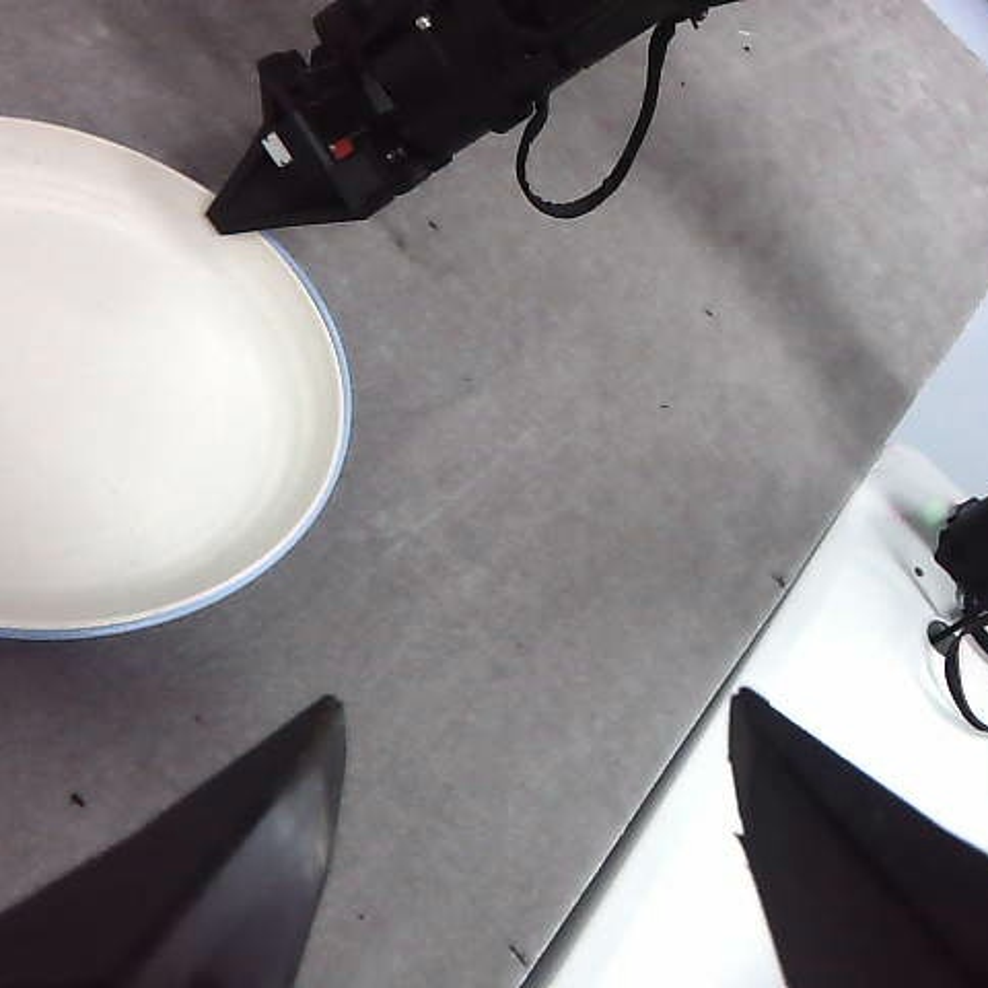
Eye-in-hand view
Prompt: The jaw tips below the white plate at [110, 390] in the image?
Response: Yes.

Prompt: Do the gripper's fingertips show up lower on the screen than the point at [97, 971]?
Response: No.

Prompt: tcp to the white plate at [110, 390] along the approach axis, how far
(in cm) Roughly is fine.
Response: The along-axis distance from the fingertips to the white plate works out to 22 centimetres.

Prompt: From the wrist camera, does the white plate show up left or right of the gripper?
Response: To center on the white plate, the arm must translate left.

